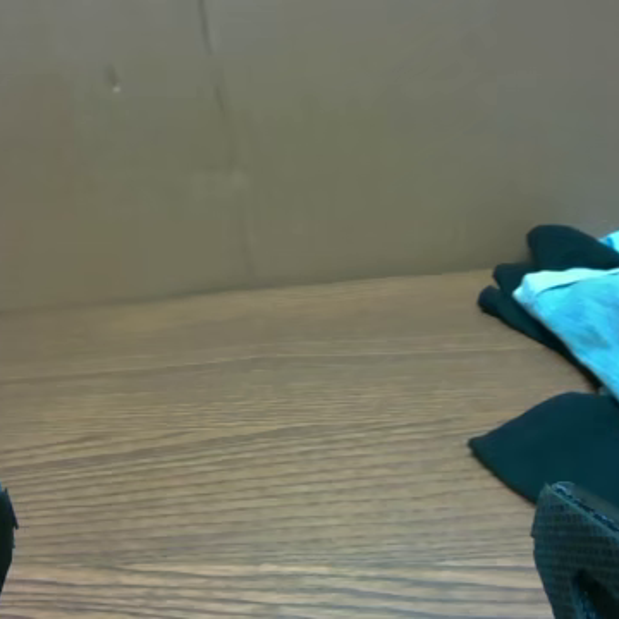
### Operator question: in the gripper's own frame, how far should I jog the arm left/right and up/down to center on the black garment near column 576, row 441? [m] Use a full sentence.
To center the black garment near column 576, row 441 on the tool axis, the gripper moves 0.185 m right and 0.143 m down.

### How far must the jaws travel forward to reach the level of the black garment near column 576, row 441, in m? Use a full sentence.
The axial distance from the jaws to the black garment near column 576, row 441 is 0.203 m.

